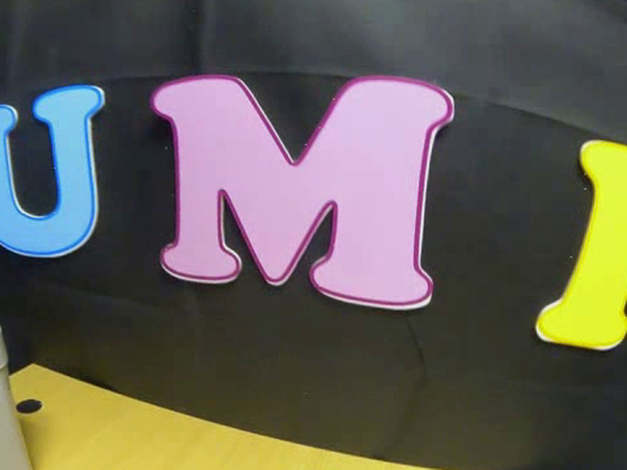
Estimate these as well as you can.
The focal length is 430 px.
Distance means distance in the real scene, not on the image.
The spot at (508, 142) to the spot at (280, 242), how far?
=> 12.0 inches
The spot at (418, 135) to the spot at (339, 245), how far?
=> 6.7 inches
The spot at (114, 79) to the spot at (92, 279), how far?
=> 14.3 inches
Which one's further back, the spot at (92, 279) or the spot at (114, 79)?
=> the spot at (92, 279)
Distance of the spot at (280, 242) from camera < 50 inches? (Y/N)
=> Y
